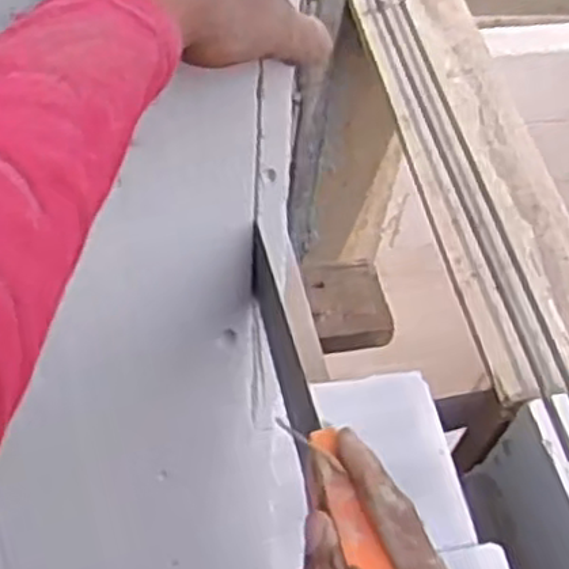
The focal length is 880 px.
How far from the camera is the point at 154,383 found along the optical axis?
568 mm

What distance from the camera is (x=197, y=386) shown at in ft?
1.889

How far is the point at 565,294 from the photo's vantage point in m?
1.121

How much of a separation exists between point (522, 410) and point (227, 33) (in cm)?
71.7

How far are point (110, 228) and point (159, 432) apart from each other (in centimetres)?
16.3

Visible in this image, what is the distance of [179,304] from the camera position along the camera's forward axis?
0.535 m

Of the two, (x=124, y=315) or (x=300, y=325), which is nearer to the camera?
(x=124, y=315)

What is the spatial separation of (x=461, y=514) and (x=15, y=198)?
0.738 metres

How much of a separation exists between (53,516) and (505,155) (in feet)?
2.771

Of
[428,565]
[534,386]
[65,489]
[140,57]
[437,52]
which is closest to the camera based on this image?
[140,57]

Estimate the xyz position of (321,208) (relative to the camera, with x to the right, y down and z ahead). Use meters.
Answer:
(0.077, -0.161, 1.857)

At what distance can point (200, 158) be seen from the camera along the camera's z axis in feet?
1.596

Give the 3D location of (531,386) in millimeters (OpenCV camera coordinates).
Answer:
(286, 117, 1028)

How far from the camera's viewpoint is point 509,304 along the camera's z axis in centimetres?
109.9

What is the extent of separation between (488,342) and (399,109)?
39.2 centimetres

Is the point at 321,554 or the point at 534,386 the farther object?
the point at 534,386

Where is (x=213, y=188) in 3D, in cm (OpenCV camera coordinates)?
(-4.0, -5.5, 49.9)

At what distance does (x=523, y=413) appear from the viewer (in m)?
0.998

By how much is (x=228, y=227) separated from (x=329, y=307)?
0.695 metres

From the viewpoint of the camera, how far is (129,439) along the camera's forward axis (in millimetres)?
593

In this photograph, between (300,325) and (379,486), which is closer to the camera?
(379,486)

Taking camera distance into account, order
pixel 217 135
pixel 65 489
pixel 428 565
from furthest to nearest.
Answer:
pixel 65 489
pixel 217 135
pixel 428 565

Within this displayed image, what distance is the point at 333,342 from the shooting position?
1.196 m
